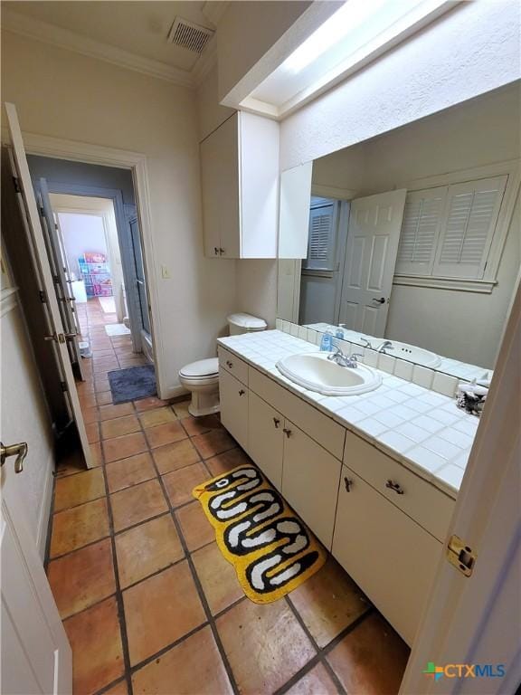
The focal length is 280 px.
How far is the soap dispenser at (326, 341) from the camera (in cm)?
177.4
